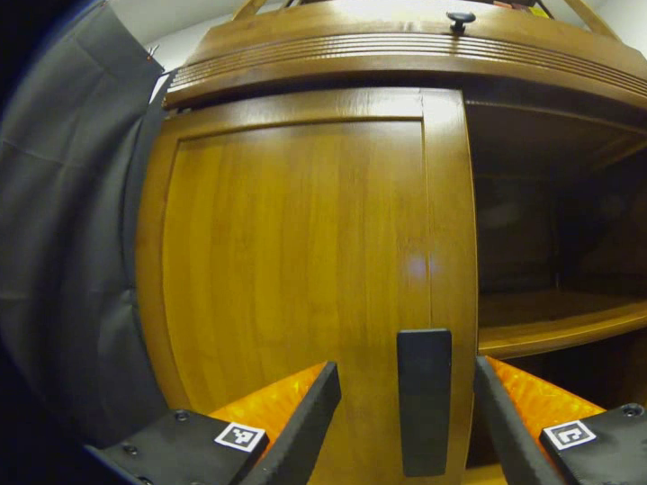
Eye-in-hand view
Between point column 220, row 194 and point column 552, row 171, which is further from where the shot was taken?
=> Point column 552, row 171
Point column 548, row 202 and point column 342, row 33: which is further from the camera?
=> Point column 548, row 202
Who is nearer to the camera, point column 179, row 354 or point column 417, row 293?
=> Point column 417, row 293
For this image, is point column 349, row 291 less than 300 millimetres away from the camera?
=> Yes
